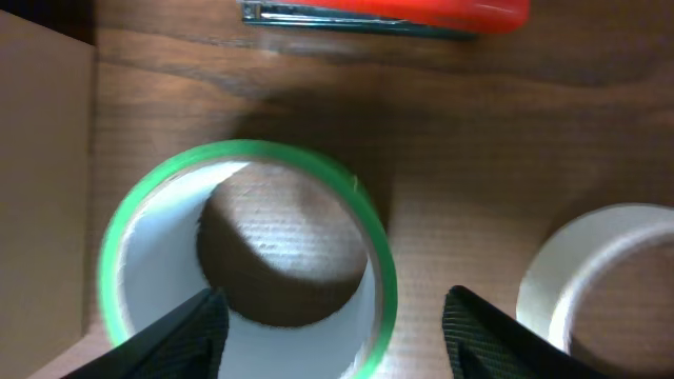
sideways alignment to the green-edged tape roll (centimetres; count right as positive)	-6.3
